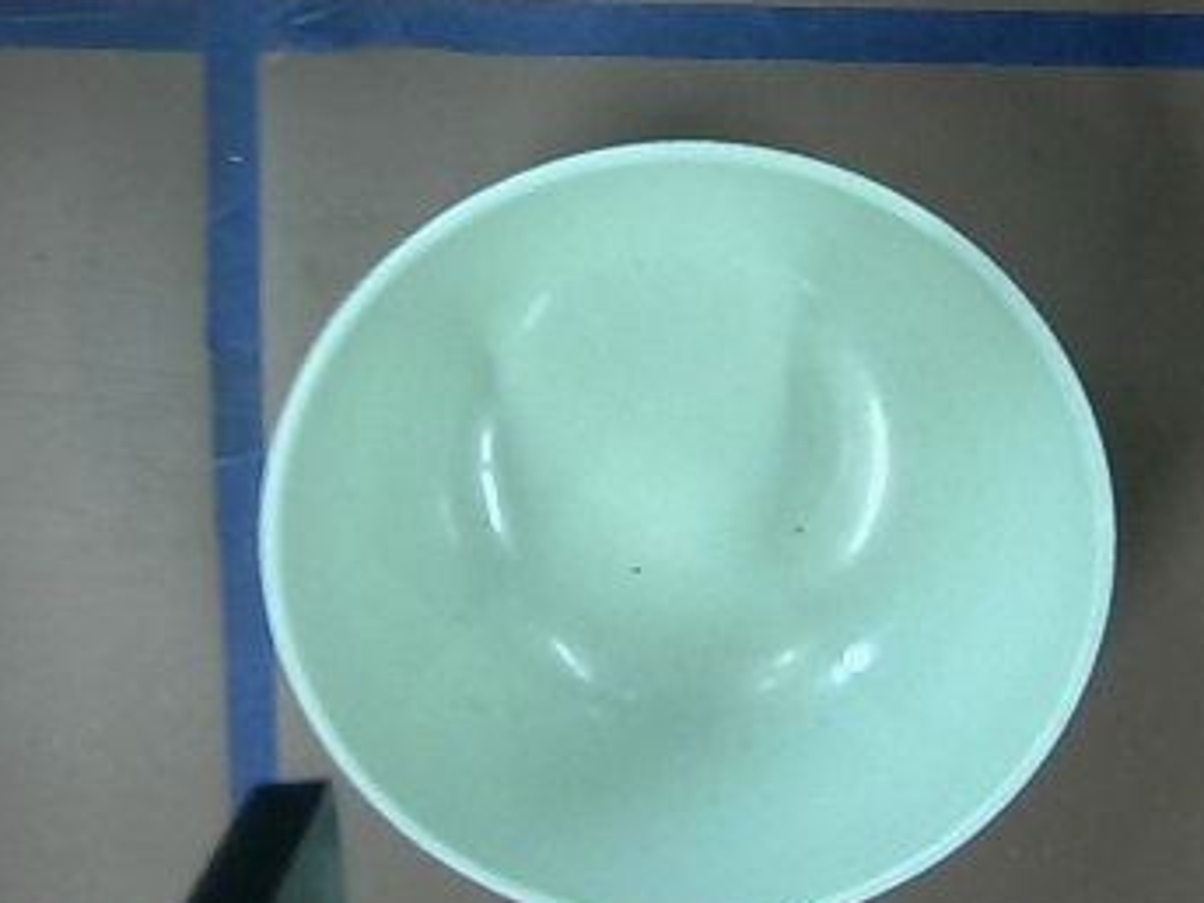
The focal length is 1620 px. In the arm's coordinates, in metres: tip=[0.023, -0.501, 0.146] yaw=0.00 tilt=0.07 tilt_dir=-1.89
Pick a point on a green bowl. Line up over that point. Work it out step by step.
Green bowl: at (691, 533)
Spot straight below the gripper: (788, 410)
Offset right in the image ≈ -0.019 m
Offset up in the image ≈ -0.025 m
Image right, in the arm's axes = (cos(yaw), sin(yaw)) = (cos(0.00), sin(0.00)) = (1.000, 0.000)
Image up, in the arm's axes = (-sin(yaw), cos(yaw)) = (0.000, 1.000)
Move = offset right × image right + offset up × image up = -0.019 × (1.000, 0.000) + (-0.025) × (0.000, 1.000) = (-0.019, -0.025) m
New position = tip + move = (0.023, -0.501) + (-0.019, -0.025) = (0.004, -0.526) m
Distance to move = √((-0.019)² + (-0.025)²) = 0.031 m
Already lined up (within 0.02 m)? 0.031 ≥ 0.02, so no
